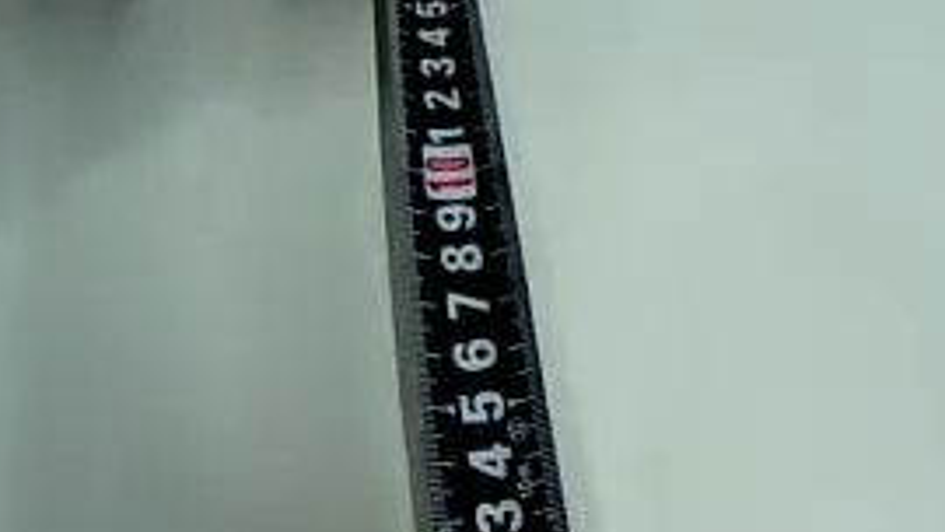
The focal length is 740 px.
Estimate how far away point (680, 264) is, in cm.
15.4
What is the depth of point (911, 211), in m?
0.158
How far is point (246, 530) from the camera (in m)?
0.136
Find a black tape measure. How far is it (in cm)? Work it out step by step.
Location: (488, 470)
Endpoints: (402, 325), (526, 303)
Span in pixels = √((526 − 402)² + (325 − 303)²) = 126 px
True span ≈ 2.3 cm
Depth = focal length × true span ÷ span in pixels = 740 × 2.3 ÷ 126 = 13.5 cm
